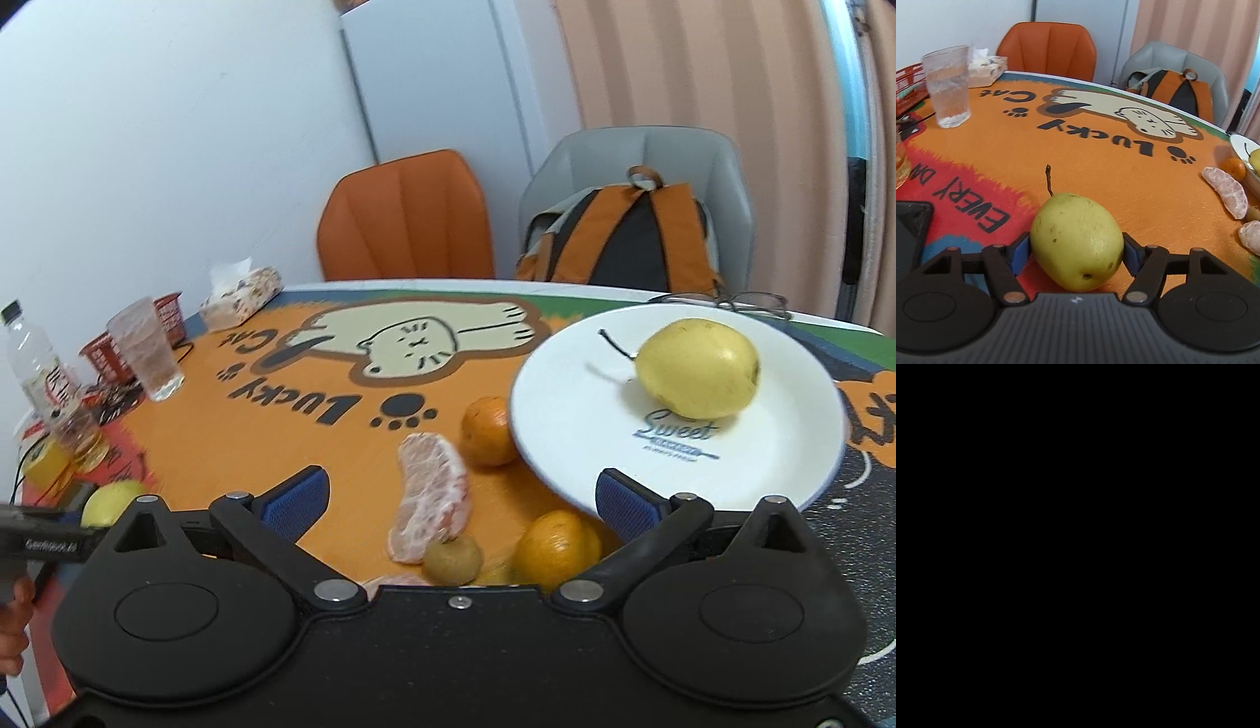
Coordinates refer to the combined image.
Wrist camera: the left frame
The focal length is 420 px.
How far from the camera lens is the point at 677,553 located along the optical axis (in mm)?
67

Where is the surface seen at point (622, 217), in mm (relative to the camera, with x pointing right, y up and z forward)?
(269, 253, 626)

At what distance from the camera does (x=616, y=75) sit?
3.442 feet

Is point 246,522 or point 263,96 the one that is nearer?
point 246,522

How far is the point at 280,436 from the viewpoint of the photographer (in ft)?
1.084

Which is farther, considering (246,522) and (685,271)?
(685,271)

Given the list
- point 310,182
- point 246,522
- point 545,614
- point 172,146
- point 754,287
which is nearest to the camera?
point 545,614

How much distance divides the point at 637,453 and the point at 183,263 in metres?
0.949

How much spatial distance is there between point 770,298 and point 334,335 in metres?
0.474

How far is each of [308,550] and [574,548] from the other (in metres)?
0.157

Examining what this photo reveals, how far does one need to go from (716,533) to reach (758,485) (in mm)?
147

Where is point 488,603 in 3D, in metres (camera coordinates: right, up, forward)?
(0.004, -0.035, 0.055)

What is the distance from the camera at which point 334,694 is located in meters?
0.036

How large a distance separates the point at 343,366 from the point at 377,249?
2.539 feet

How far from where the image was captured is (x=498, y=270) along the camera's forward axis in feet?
3.764

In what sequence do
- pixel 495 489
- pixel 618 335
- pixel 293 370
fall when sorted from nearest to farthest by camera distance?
pixel 495 489 → pixel 618 335 → pixel 293 370

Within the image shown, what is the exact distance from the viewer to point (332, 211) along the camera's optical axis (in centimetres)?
106.0

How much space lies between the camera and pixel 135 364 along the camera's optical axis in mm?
419

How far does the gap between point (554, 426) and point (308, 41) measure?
127.6 centimetres

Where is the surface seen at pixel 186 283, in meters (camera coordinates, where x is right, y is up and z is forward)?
(-0.617, 0.195, 0.780)

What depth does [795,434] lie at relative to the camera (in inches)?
7.17

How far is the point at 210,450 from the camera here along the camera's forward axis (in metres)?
0.335

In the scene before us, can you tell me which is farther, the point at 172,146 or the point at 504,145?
the point at 504,145
